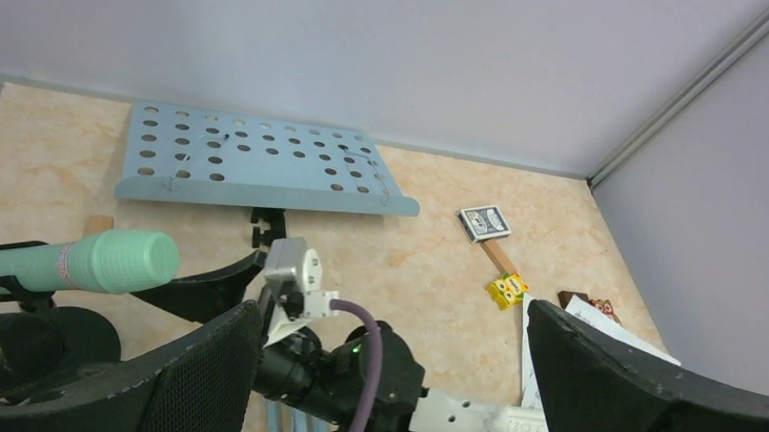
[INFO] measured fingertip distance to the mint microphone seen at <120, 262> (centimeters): 23.1
